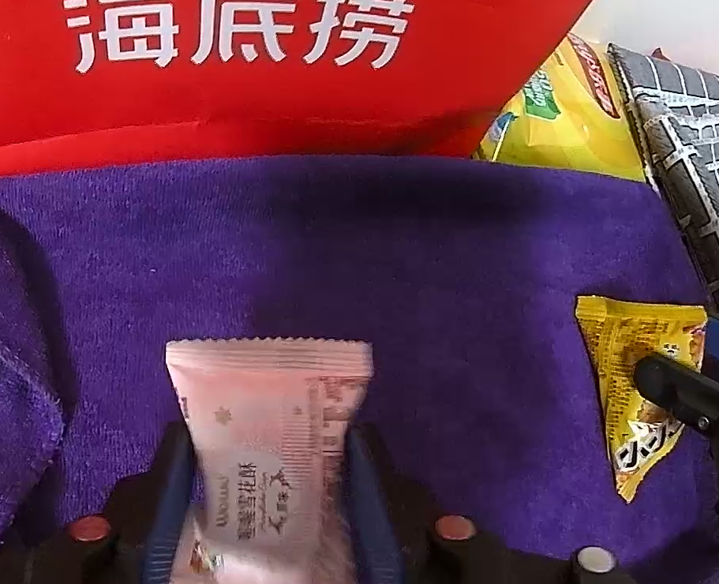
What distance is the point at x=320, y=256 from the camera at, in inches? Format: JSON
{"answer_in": 7.3}
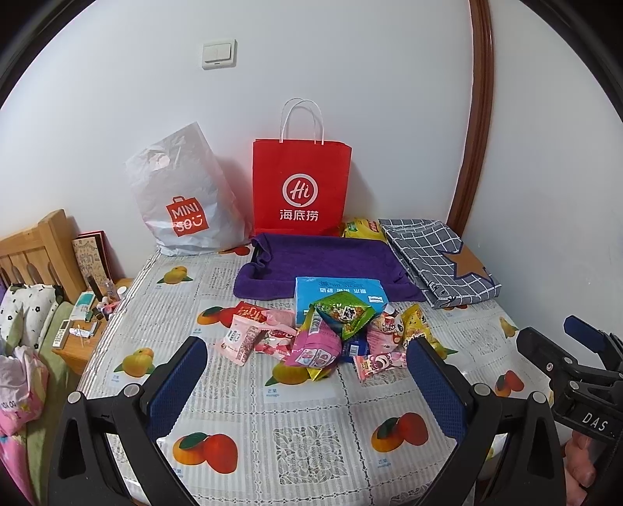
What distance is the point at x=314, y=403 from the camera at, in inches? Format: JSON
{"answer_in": 11.0}
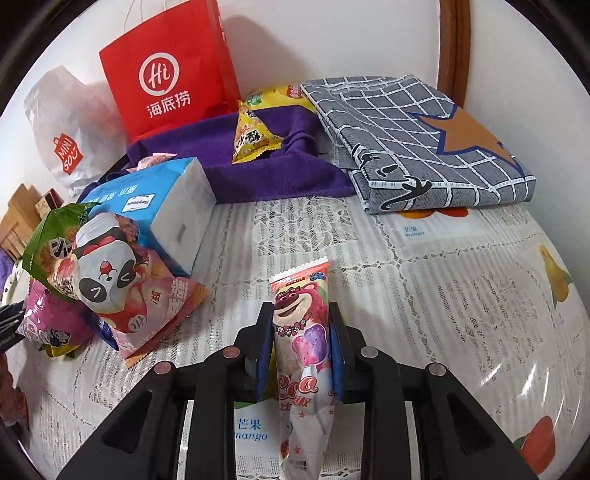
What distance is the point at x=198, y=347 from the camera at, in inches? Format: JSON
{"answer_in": 4.7}
